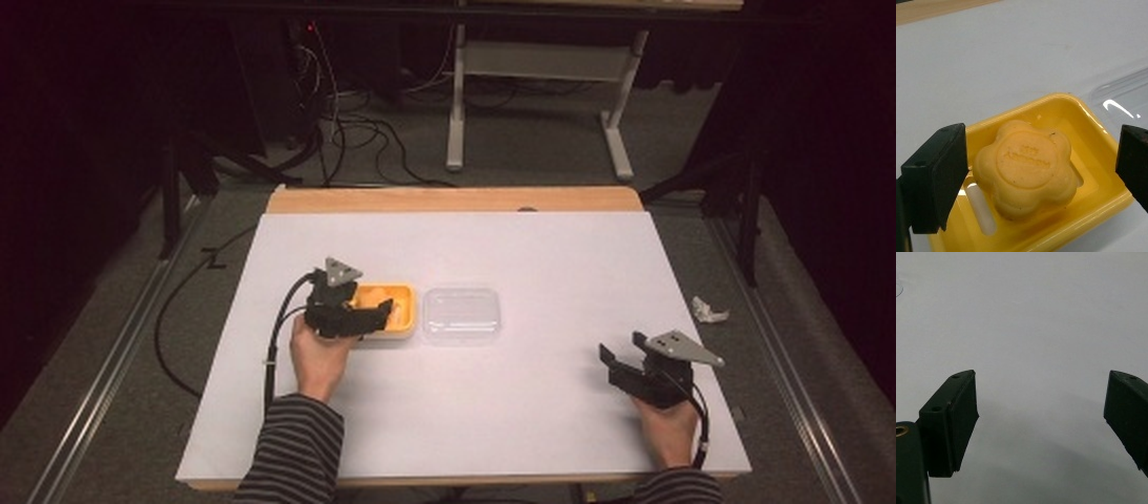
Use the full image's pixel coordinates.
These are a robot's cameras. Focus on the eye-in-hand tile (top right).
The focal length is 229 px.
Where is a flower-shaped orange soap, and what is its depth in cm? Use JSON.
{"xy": [1025, 168], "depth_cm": 13.1}
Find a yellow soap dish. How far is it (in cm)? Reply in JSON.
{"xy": [1091, 130], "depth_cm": 16.5}
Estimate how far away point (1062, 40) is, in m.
0.269
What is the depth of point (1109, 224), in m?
0.159
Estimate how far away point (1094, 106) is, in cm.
21.6
